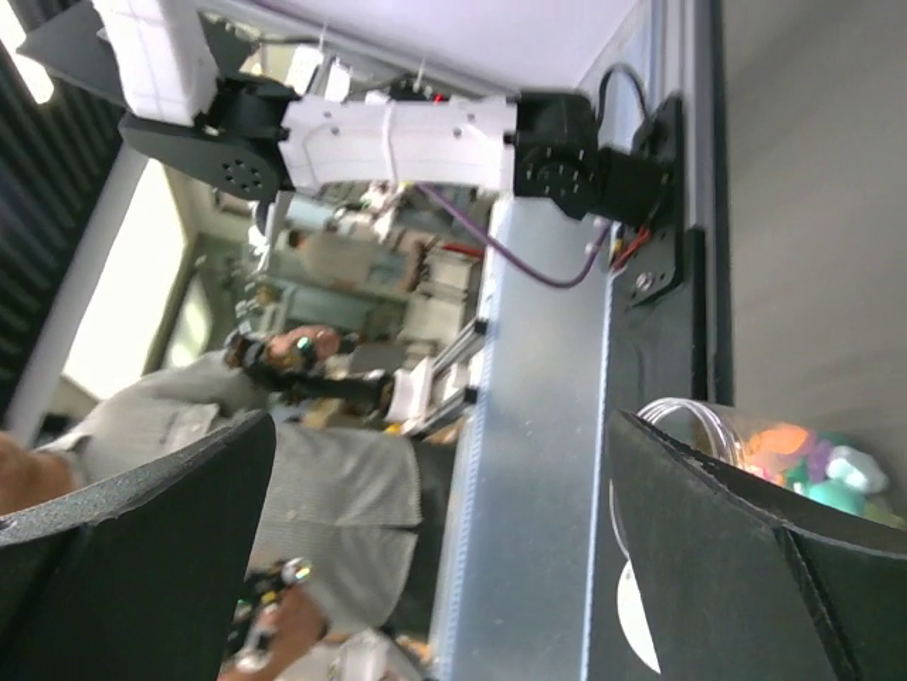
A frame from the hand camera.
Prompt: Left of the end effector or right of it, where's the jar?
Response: right

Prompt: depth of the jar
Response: approx. 261 mm

